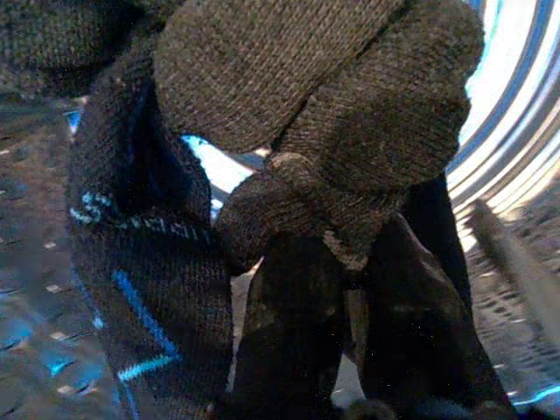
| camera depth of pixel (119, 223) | 6.5 cm. |
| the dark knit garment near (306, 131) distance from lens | 5.8 cm. |
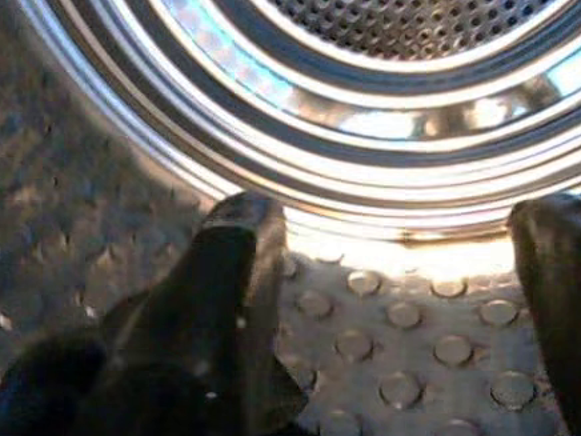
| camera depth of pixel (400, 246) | 42.7 cm. |
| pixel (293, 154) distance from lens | 45.0 cm. |
